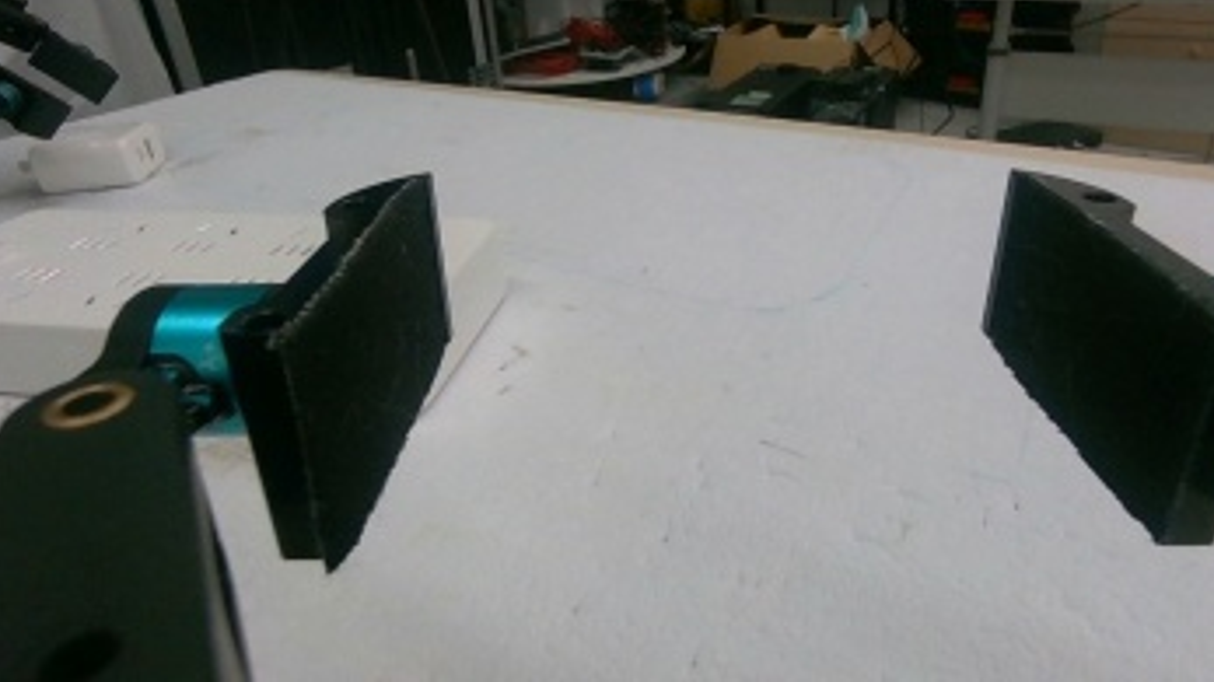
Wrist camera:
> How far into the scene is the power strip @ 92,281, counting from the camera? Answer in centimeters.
26.4 cm or so.
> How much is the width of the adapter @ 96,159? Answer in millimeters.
Roughly 37 mm.
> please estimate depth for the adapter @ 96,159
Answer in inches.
Maybe 16.6 in.
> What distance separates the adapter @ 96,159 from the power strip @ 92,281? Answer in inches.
They're about 8.2 in apart.
